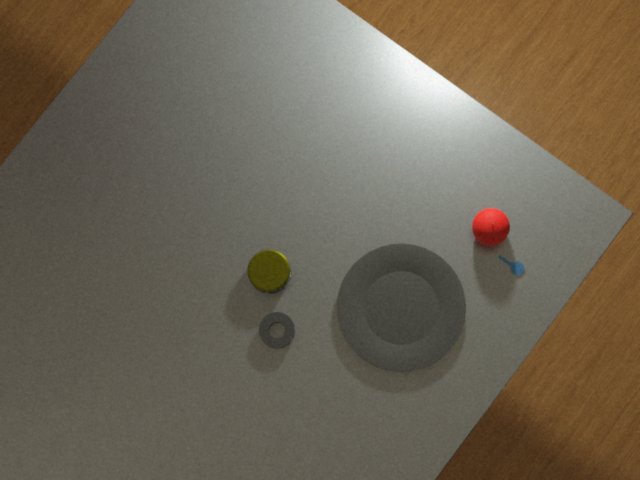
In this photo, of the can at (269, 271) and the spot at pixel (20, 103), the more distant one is the spot at pixel (20, 103).
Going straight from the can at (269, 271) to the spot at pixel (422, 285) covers 0.30 m.
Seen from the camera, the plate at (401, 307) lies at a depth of 2.60 m.
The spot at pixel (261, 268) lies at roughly 2.59 m from the camera.
